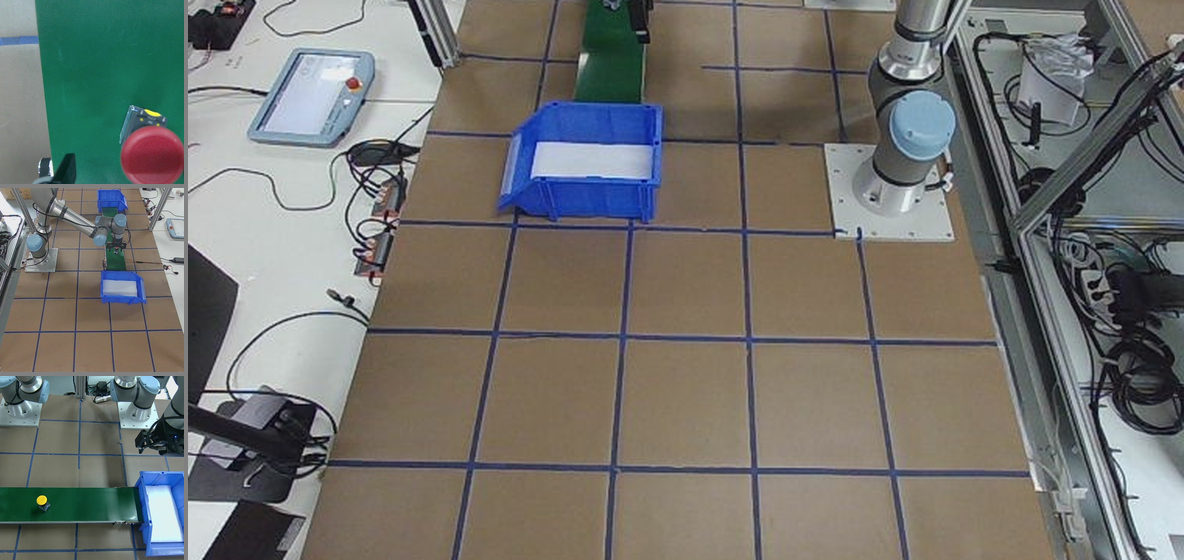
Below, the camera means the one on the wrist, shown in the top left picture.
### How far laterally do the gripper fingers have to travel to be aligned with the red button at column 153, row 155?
Close to 1.6 cm to the right.

